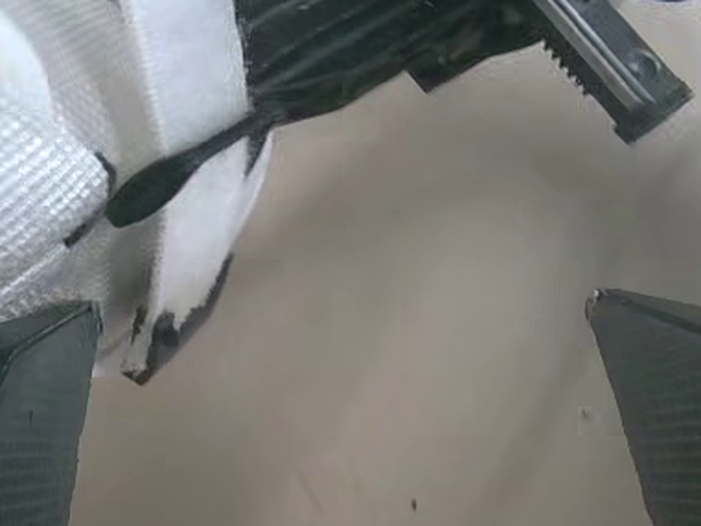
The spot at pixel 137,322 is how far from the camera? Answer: 11.3 cm.
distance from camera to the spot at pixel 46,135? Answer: 7.7 cm.
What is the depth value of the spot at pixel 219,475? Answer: 12.9 cm.
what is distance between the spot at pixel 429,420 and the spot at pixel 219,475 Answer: 5.0 cm.
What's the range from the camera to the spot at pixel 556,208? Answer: 22.0 cm.
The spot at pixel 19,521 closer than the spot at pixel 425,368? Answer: Yep.
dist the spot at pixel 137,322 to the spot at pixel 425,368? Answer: 7.5 cm.
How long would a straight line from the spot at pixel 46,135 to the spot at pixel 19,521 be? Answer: 4.1 cm.
